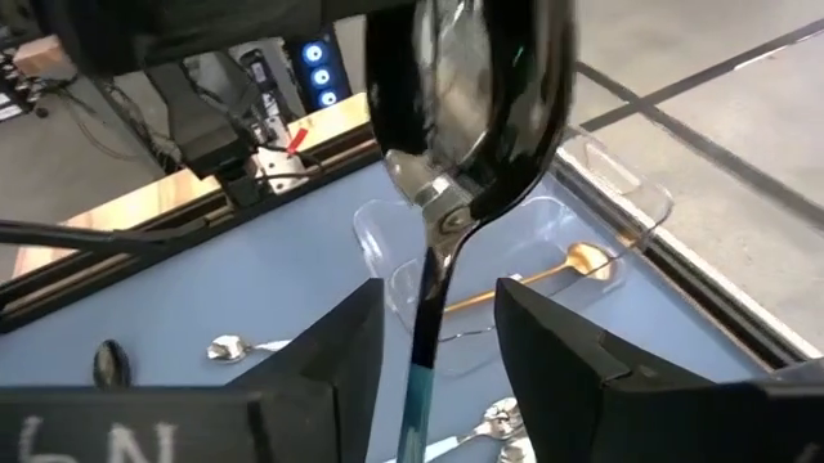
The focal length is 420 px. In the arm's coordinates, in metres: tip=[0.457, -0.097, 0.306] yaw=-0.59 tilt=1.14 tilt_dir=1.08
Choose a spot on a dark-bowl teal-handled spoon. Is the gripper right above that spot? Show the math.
Dark-bowl teal-handled spoon: pixel (470, 117)
Spot straight below the gripper: (449, 299)
Offset right in the picture ≈ 0.012 m
Offset up in the picture ≈ 0.013 m
Picture right, in the arm's axes = (cos(yaw), sin(yaw)) = (cos(-0.59), sin(-0.59)) = (0.831, -0.556)
Picture up, in the arm's axes = (-sin(yaw), cos(yaw)) = (0.556, 0.831)
Move = offset right * picture right + offset up * picture up = 0.012 * (0.831, -0.556) + 0.013 * (0.556, 0.831) = (0.017, 0.004) m
Target = tip + move = (0.457, -0.097) + (0.017, 0.004) = (0.474, -0.093) m
Length of the move = sqrt(0.017^2 + 0.004^2) = 0.017 m
Lined up (within 0.02 m)? 0.017 < 0.02, so yes
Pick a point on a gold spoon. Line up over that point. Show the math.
Gold spoon: pixel (590, 261)
Spot straight below the gripper: (449, 299)
Offset right in the picture ≈ 0.122 m
Offset up in the picture ≈ 0.214 m
Picture right, in the arm's axes = (cos(yaw), sin(yaw)) = (cos(-0.59), sin(-0.59)) = (0.831, -0.556)
Picture up, in the arm's axes = (-sin(yaw), cos(yaw)) = (0.556, 0.831)
Move = offset right * picture right + offset up * picture up = 0.122 * (0.831, -0.556) + 0.214 * (0.556, 0.831) = (0.220, 0.110) m
Target = tip + move = (0.457, -0.097) + (0.220, 0.110) = (0.677, 0.013) m
Length of the move = sqrt(0.220^2 + 0.110^2) = 0.246 m
Already lined up (within 0.02 m)? 0.246 >= 0.02, so no
